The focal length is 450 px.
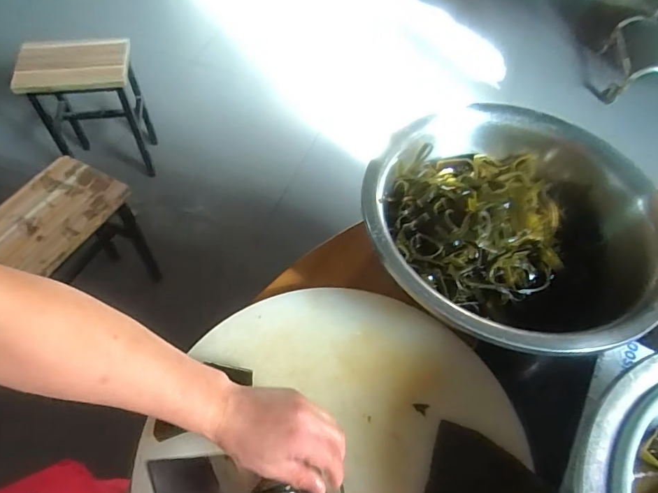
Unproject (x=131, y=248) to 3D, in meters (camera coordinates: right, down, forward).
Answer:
(-0.643, 0.010, 1.465)

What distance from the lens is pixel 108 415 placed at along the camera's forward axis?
24.57 inches

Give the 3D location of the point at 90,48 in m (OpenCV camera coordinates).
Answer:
(-0.799, -0.662, 1.534)

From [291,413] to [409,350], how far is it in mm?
231

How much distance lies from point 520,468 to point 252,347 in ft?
1.17

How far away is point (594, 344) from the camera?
1.642ft

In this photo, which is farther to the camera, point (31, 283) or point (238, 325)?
point (238, 325)

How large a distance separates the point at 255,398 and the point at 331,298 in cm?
22.8

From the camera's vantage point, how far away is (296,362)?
0.59m

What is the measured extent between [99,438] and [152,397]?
0.31 meters

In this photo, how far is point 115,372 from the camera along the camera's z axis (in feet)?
1.19

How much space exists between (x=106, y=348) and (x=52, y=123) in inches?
71.13

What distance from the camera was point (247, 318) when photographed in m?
0.62

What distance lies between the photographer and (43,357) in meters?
0.33

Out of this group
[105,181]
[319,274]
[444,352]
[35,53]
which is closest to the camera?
[444,352]

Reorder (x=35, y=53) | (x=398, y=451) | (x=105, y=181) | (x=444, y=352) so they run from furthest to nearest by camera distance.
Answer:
(x=35, y=53) → (x=105, y=181) → (x=444, y=352) → (x=398, y=451)

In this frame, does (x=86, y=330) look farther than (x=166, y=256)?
No

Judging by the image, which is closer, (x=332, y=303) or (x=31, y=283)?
(x=31, y=283)

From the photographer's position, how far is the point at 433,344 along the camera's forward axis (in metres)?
0.61

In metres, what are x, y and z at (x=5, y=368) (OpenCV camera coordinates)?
(-0.244, 0.093, 0.332)

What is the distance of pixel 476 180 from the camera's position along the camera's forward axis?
26.52 inches

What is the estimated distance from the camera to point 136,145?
5.959ft

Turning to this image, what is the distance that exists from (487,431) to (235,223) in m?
1.54
